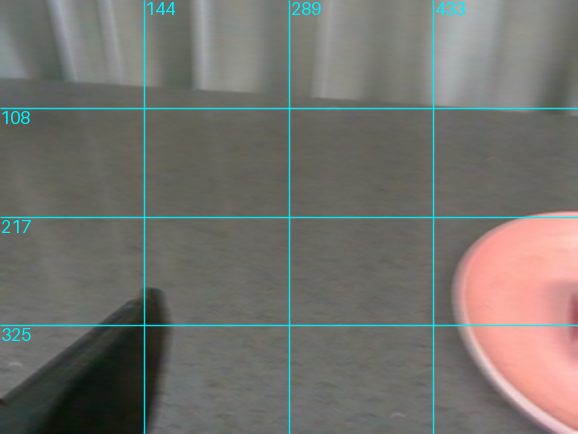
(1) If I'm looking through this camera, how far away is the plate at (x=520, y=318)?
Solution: 41.8 cm.
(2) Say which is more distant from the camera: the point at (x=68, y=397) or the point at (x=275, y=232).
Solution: The point at (x=275, y=232).
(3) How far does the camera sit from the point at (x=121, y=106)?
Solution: 75.8 cm.
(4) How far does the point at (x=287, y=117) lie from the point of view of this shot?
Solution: 71.4 cm.
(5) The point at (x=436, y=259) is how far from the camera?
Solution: 48.2 cm.
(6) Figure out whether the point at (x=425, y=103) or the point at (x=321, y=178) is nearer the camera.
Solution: The point at (x=321, y=178).
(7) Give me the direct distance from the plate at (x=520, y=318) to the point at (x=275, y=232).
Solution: 21.2 cm.
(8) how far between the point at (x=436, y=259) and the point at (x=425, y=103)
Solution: 31.1 cm.
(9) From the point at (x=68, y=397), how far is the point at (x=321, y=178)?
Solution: 52.3 cm.
